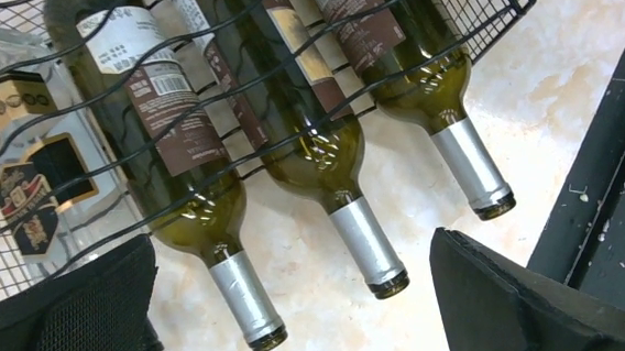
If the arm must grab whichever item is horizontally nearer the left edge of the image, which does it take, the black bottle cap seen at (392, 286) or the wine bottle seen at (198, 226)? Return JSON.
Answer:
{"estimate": "the wine bottle"}
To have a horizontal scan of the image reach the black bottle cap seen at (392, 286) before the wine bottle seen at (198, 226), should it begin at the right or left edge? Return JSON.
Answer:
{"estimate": "right"}
